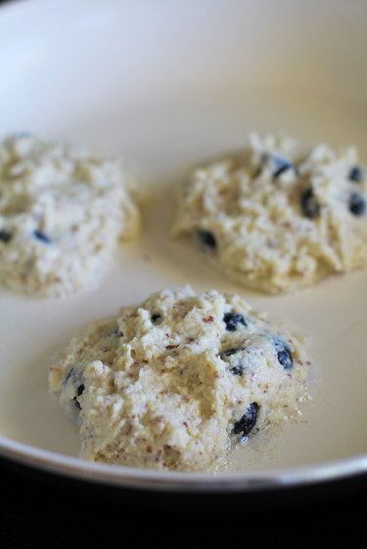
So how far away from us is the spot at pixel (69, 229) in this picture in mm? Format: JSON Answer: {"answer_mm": 359}
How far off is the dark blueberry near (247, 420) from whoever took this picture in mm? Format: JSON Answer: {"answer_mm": 298}
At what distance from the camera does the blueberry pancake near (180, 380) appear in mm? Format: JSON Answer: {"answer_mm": 296}
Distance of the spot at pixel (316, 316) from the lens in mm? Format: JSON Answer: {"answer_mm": 339}
